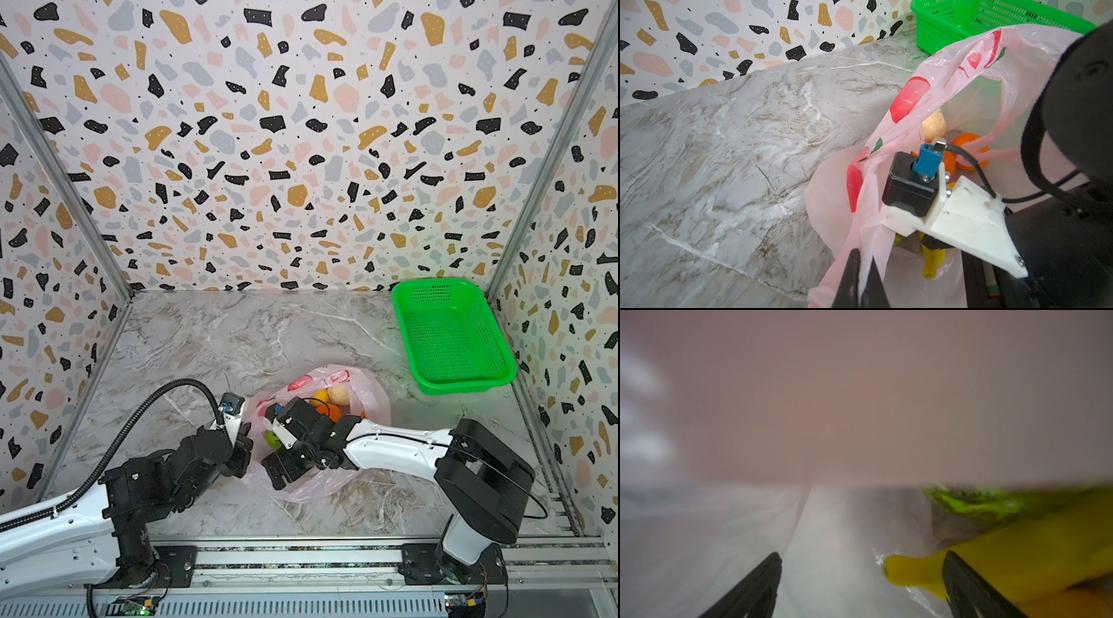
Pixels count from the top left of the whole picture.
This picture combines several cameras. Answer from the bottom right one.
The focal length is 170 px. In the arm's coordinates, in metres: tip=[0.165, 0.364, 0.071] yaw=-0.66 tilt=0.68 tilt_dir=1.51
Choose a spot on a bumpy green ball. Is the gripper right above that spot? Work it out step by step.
Bumpy green ball: pixel (979, 504)
Spot straight below the gripper: (887, 532)
Error right in the image ≈ 0.064 m
Error up in the image ≈ 0.025 m
Image right, in the arm's axes = (cos(yaw), sin(yaw)) = (cos(-0.66), sin(-0.66)) = (0.790, -0.613)
Image up, in the arm's axes = (-sin(yaw), cos(yaw)) = (0.613, 0.790)
Move = error right · image right + error up · image up = 0.064 · (0.790, -0.613) + 0.025 · (0.613, 0.790) = (0.066, -0.019) m
New position = tip + move = (0.165, 0.364) + (0.066, -0.019) = (0.231, 0.345) m
Length of the move = √(0.066² + (-0.019)²) = 0.069 m
Lined up (within 0.02 m)? 0.069 ≥ 0.02, so no
